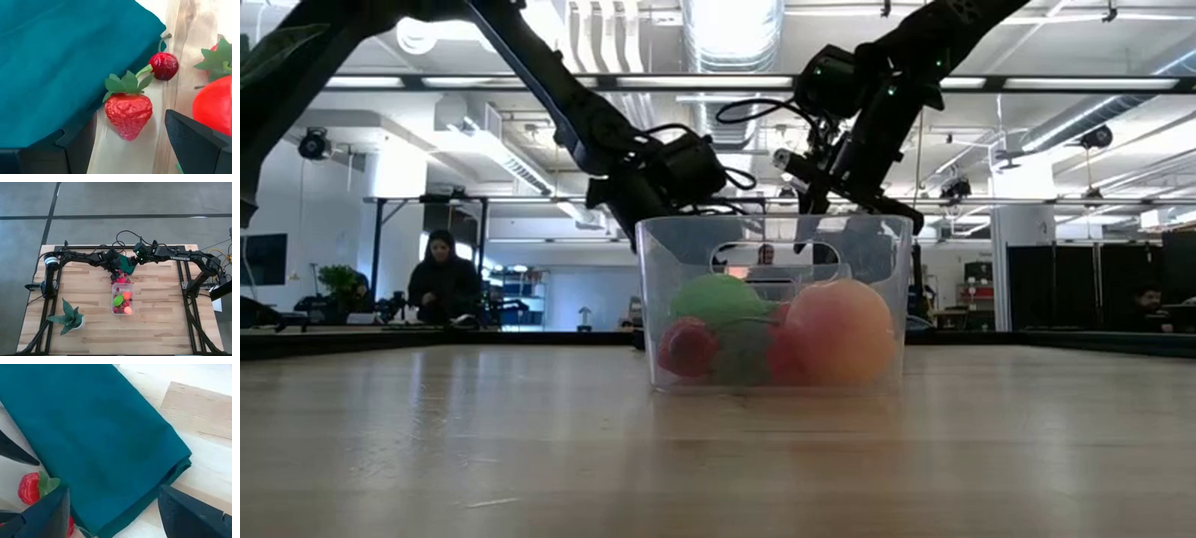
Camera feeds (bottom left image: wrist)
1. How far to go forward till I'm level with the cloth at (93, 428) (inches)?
4.8 in ahead.
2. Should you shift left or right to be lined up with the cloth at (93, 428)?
Left, no doubt.
